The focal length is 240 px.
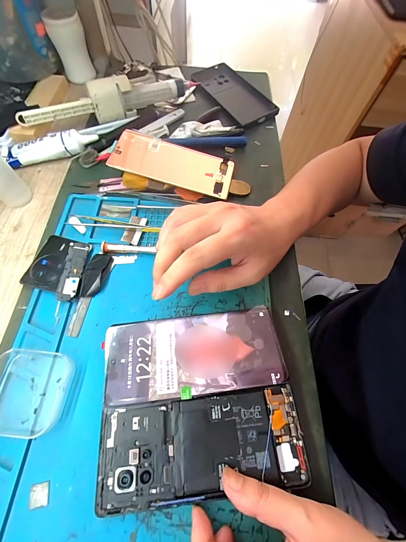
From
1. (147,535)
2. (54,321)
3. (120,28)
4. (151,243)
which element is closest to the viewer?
(147,535)

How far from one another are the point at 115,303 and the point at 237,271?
0.131 metres

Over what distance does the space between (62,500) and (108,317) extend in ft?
0.459

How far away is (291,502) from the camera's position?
0.164 meters

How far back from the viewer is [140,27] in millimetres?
381

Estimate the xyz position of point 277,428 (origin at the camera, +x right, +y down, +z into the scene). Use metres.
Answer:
(0.063, 0.132, 0.199)

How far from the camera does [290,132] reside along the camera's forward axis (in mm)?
1038

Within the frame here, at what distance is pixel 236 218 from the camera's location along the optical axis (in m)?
0.193

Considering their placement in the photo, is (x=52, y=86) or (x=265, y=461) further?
(x=52, y=86)

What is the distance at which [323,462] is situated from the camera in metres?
0.198

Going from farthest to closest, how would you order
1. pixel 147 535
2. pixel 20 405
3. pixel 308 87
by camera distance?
pixel 308 87 → pixel 20 405 → pixel 147 535

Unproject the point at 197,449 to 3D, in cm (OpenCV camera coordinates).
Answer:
(-0.5, 14.2, 18.9)

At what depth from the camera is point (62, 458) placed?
192 mm

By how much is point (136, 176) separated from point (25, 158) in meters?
0.159

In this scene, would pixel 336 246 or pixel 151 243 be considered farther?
pixel 336 246

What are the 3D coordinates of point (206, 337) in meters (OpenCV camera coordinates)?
(0.003, 0.064, 0.228)

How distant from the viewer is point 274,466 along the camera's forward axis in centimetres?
18.8

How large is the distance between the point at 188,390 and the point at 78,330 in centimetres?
12.3

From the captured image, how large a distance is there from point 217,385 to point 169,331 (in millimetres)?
66

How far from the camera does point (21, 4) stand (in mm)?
324

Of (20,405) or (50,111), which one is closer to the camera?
(20,405)

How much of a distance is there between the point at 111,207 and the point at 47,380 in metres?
0.201

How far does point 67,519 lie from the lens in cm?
17.7
